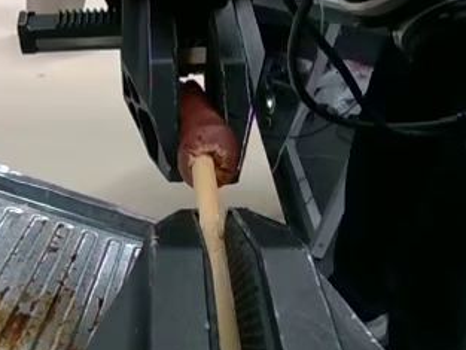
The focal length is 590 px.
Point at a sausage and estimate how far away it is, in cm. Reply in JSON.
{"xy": [206, 134], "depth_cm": 14.4}
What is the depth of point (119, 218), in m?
0.287
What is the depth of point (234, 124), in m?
0.160
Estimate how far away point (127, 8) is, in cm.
18.8
